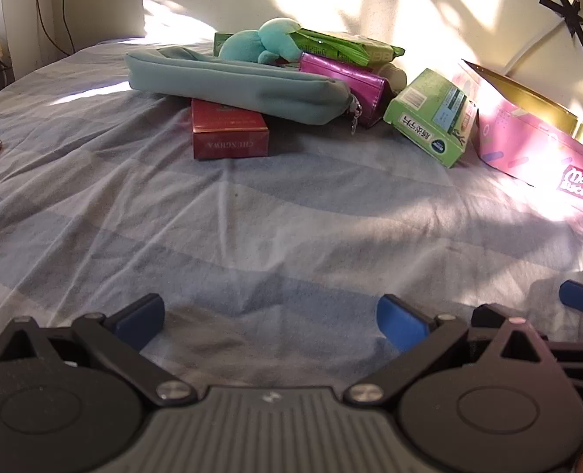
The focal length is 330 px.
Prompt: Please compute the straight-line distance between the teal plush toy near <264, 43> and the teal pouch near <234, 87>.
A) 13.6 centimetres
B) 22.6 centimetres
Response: A

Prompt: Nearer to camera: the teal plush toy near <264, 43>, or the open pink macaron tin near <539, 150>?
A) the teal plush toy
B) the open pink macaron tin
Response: B

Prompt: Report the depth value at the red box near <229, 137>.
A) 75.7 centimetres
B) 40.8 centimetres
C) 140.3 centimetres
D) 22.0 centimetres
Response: D

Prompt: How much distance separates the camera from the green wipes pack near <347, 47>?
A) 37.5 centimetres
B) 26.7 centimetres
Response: B

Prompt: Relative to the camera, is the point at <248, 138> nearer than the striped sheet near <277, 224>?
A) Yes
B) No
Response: B

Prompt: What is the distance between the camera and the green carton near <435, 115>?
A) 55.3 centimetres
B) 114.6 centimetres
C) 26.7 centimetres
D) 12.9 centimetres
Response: C

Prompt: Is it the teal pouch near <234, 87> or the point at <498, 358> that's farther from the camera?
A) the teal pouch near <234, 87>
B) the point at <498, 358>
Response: A

